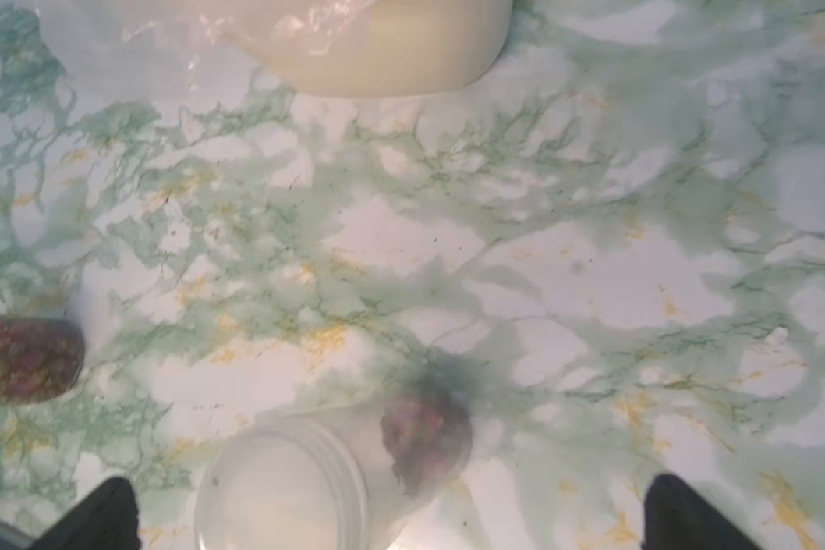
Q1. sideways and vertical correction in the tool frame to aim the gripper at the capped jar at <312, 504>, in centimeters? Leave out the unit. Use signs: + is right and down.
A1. (-2.1, 6.0)

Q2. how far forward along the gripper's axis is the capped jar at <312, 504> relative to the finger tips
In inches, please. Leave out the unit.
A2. 1.7

